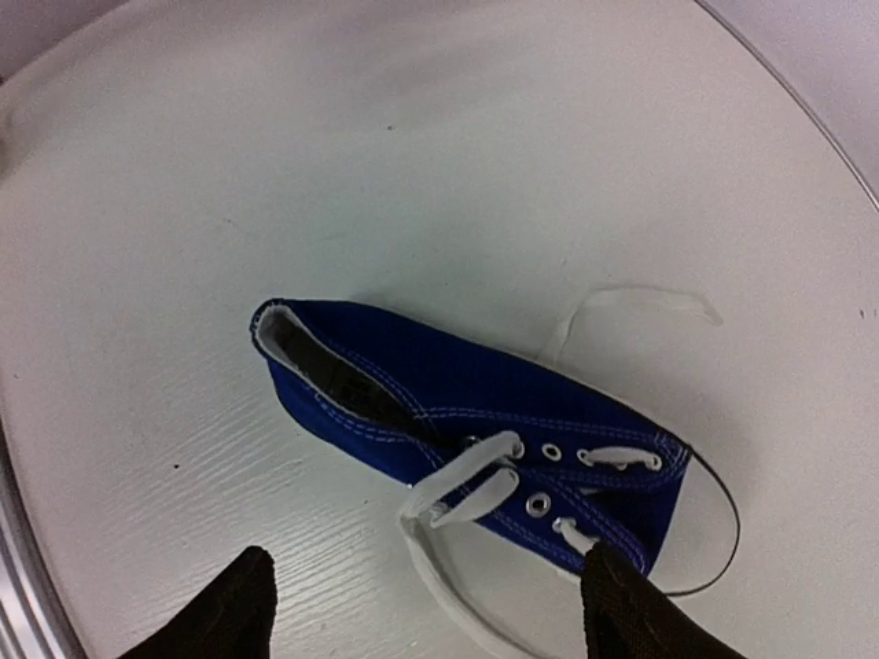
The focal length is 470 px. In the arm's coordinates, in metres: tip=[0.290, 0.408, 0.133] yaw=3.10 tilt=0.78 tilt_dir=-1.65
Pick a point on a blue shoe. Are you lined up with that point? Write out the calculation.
Blue shoe: pixel (569, 470)
Spot straight below the gripper: (424, 519)
Gap right in the image ~ 0.059 m
Gap up in the image ~ 0.022 m
Image right, in the arm's axes = (cos(yaw), sin(yaw)) = (cos(3.10), sin(3.10)) = (-0.999, 0.042)
Image up, in the arm's axes = (-sin(yaw), cos(yaw)) = (-0.042, -0.999)
Move = gap right * image right + gap up * image up = 0.059 * (-0.999, 0.042) + 0.022 * (-0.042, -0.999) = (-0.060, -0.019) m
New position = tip + move = (0.290, 0.408) + (-0.060, -0.019) = (0.230, 0.389) m
Distance to move = sqrt((-0.060)**2 + (-0.019)**2) = 0.063 m
Lined up (within 0.02 m)? 0.063 >= 0.02, so no
